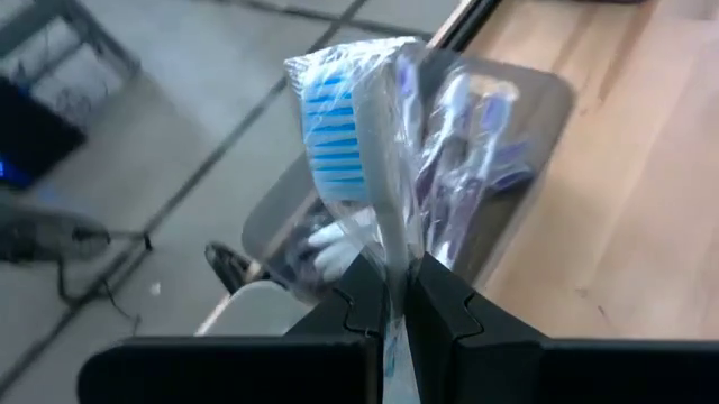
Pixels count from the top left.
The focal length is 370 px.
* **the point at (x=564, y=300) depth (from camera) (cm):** 23.2
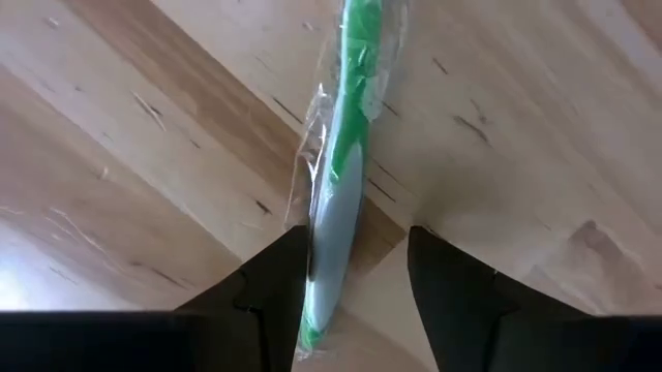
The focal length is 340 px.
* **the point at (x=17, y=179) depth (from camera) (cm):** 11.1
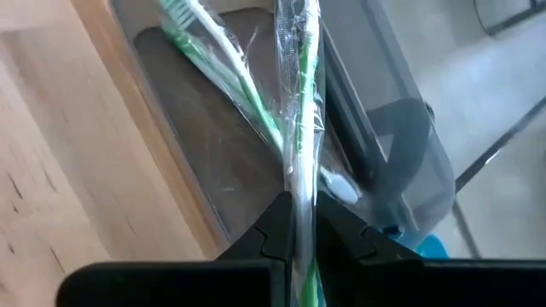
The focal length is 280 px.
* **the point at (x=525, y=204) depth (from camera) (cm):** 212.8
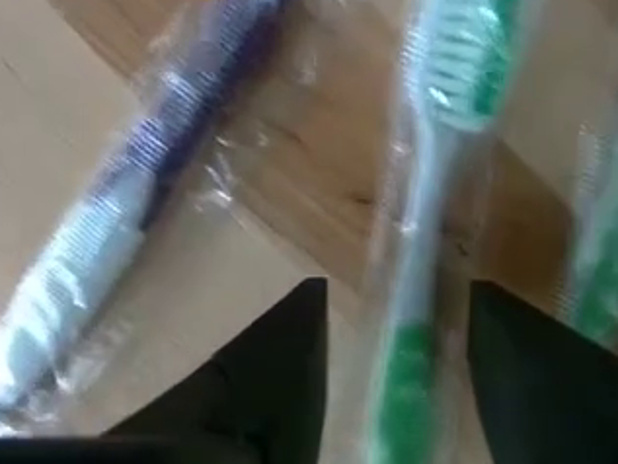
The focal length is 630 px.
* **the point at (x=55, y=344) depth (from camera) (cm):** 13.6
